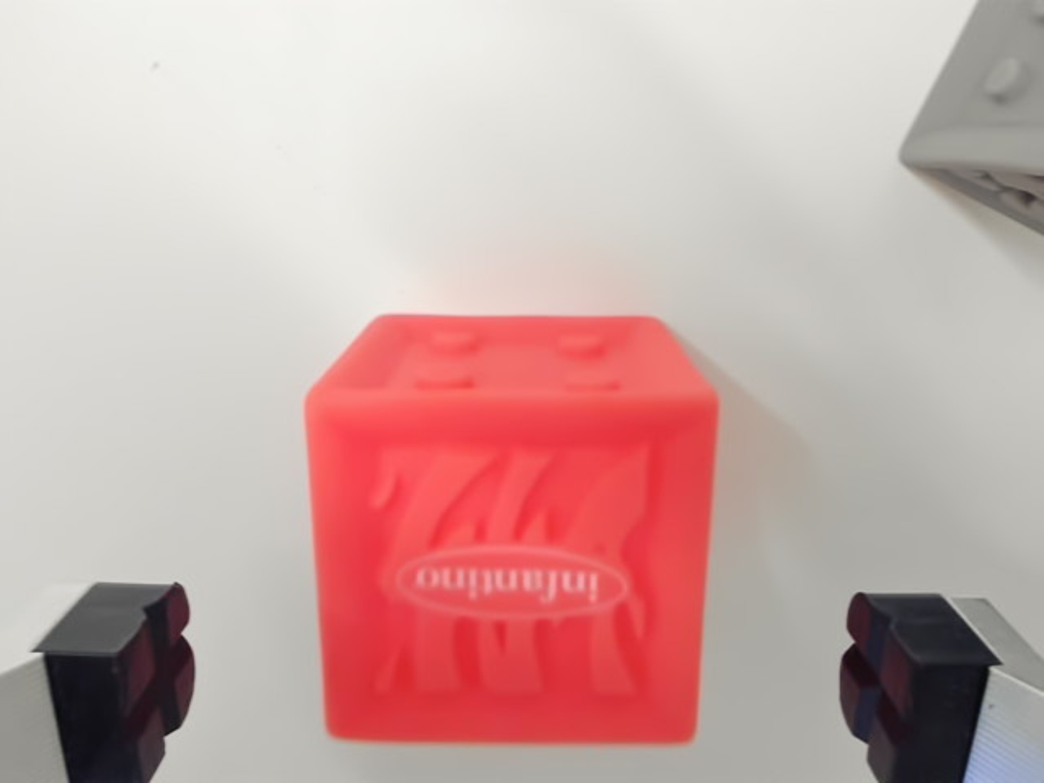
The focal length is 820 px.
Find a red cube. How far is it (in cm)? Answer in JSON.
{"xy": [513, 468], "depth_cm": 11.0}
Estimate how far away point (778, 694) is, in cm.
17.9
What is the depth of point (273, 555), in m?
0.170
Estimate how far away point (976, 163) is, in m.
0.126
